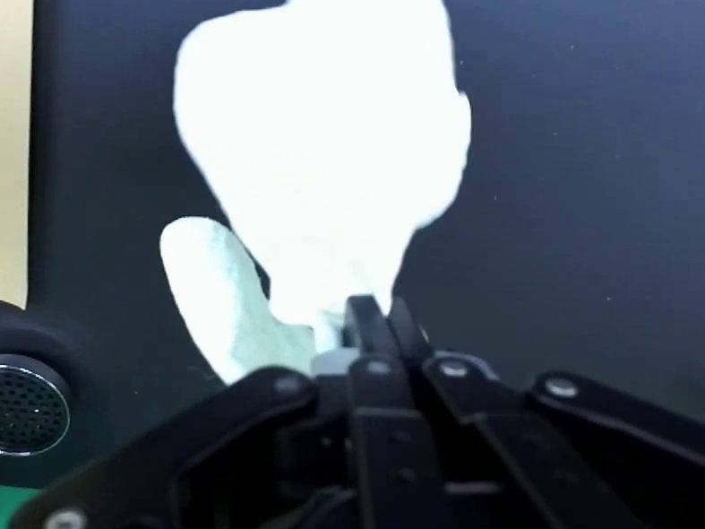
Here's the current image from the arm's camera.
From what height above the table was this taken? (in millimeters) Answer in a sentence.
The lens's height over the table is 421 mm.
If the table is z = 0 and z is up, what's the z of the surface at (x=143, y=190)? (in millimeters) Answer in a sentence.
Relative to the table, the height of the surface at (x=143, y=190) is 0 mm.
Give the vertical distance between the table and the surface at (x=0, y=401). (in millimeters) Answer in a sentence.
Relative to the table, the height of the surface at (x=0, y=401) is 25 mm.
